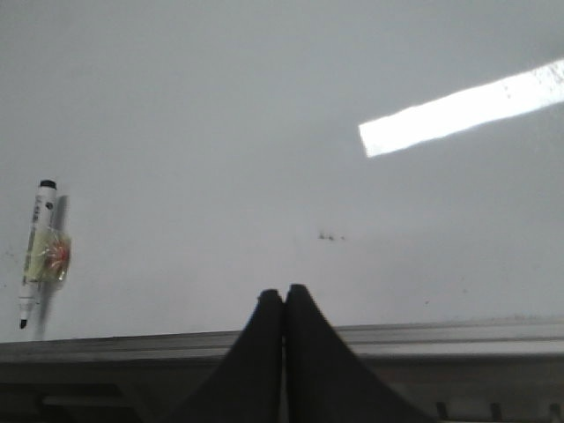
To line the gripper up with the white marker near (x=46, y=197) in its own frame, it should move 21.8 cm left and 6.6 cm down.
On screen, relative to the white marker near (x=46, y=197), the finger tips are lower.
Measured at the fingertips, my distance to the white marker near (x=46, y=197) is 36.3 cm.
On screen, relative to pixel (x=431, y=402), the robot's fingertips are higher.
